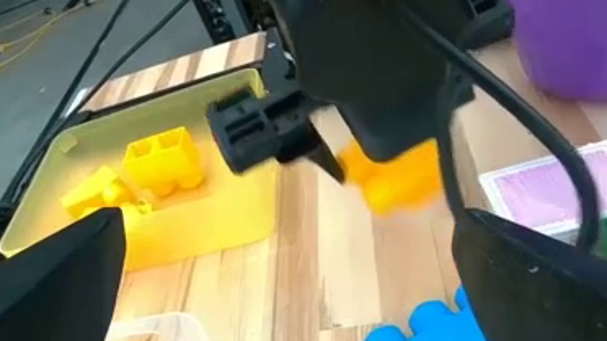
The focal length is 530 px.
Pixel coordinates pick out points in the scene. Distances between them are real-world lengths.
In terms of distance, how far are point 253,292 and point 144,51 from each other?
2731 millimetres

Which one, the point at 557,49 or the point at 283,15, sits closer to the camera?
the point at 283,15

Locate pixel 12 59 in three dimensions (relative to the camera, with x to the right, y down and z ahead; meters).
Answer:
(-2.264, -0.859, 3.838)

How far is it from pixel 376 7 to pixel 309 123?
133mm

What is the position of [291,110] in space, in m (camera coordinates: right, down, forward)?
(-0.008, -0.035, 0.305)

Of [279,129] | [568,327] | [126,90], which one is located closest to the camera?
[568,327]

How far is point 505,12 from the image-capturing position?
29.0 cm

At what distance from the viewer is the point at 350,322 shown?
37.3 cm

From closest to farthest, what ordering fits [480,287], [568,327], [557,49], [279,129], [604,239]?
[568,327] < [480,287] < [279,129] < [604,239] < [557,49]

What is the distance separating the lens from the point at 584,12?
0.367 meters

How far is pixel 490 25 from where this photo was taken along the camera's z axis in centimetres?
29.3

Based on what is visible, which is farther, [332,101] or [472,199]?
[472,199]

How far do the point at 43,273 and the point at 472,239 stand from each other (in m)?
0.076

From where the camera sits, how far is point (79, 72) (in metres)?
2.958

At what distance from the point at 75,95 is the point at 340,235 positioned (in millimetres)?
2796

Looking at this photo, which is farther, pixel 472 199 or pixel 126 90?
pixel 126 90

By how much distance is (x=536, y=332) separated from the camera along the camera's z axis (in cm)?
8.7

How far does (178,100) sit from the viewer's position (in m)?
0.575

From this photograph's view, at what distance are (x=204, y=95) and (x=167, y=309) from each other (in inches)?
9.58

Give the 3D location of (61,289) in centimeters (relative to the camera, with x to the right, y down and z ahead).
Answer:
(-3.6, 1.8, 7.5)

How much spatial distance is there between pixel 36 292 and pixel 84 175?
0.561 m

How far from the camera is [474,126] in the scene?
47.2cm

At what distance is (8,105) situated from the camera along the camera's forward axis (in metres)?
3.177
